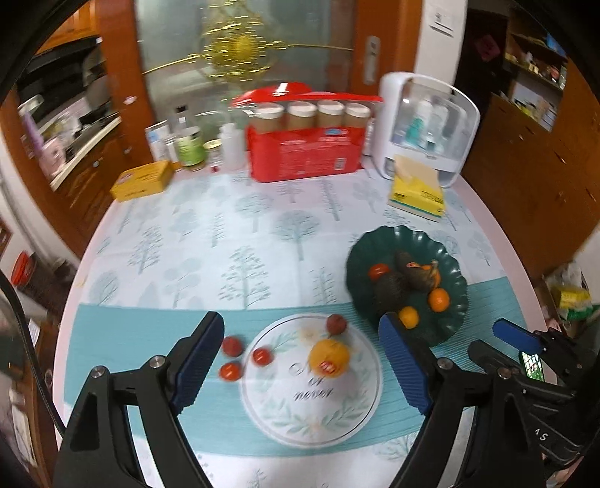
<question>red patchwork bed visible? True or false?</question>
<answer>false</answer>
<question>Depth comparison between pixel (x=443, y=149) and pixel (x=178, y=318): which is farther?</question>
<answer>pixel (x=443, y=149)</answer>
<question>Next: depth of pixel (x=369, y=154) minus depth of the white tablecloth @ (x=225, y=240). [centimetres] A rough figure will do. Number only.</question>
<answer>20</answer>
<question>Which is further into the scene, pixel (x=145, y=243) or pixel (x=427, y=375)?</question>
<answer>pixel (x=145, y=243)</answer>
